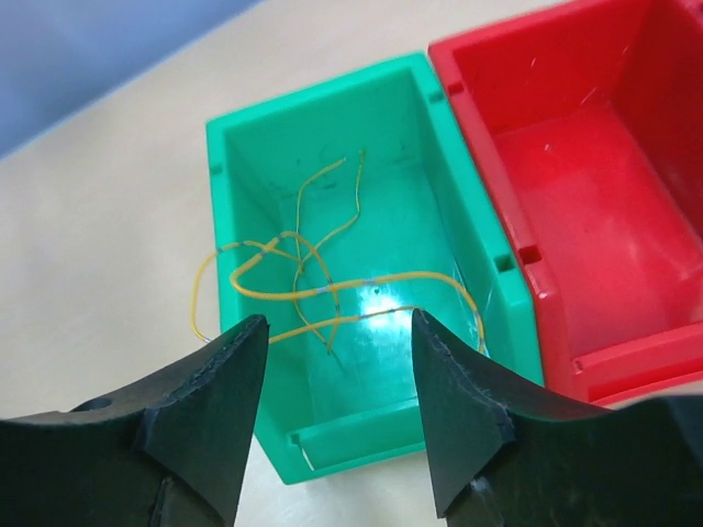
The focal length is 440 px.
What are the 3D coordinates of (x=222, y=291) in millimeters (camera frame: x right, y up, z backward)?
(-56, -11, -185)

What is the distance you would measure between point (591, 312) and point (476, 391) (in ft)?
0.56

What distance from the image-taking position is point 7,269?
1.094ft

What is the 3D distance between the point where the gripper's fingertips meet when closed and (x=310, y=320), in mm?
107

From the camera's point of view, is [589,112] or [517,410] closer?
[517,410]

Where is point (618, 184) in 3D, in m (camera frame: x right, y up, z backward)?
(0.150, 0.046, -0.243)

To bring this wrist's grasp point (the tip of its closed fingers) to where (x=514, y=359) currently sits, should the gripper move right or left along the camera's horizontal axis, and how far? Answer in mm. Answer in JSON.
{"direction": "right", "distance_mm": 68}

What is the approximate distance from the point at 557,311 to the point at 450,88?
113 millimetres

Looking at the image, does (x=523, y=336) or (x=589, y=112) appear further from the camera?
(x=589, y=112)

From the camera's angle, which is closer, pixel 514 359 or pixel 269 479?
pixel 514 359

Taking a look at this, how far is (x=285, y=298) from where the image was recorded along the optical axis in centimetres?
23.7

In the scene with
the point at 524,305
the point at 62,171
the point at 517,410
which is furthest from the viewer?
the point at 62,171

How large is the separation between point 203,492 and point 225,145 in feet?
0.57

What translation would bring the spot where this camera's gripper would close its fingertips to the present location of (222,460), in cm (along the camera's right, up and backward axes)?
(-2.5, -2.6, 4.9)

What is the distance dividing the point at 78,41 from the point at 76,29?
1.1cm

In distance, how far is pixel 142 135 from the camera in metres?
0.36

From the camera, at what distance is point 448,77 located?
202 mm

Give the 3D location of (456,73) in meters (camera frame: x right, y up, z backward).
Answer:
(0.048, 0.091, -0.203)

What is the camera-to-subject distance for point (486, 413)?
0.07 metres

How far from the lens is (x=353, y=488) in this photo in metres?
0.22

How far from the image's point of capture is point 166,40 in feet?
1.40

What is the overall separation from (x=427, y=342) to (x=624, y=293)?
15.4 cm

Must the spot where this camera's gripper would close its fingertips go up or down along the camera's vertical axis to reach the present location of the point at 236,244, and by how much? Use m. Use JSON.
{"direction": "up", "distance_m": 0.029}

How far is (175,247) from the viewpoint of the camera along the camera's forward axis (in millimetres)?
303

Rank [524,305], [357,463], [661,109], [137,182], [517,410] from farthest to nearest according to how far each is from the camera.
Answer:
[137,182] > [661,109] > [357,463] > [524,305] > [517,410]

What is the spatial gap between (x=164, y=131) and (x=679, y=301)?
371 millimetres

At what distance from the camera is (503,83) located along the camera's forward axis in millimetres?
233
